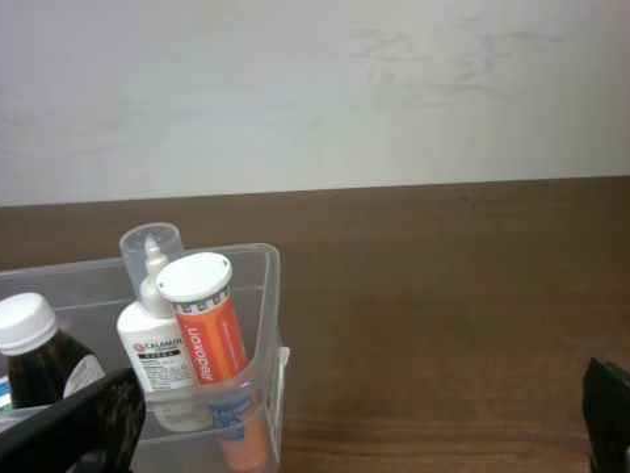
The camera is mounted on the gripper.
Find: distance between gripper tips and the white bottle at 154,348. Round it.
18 centimeters

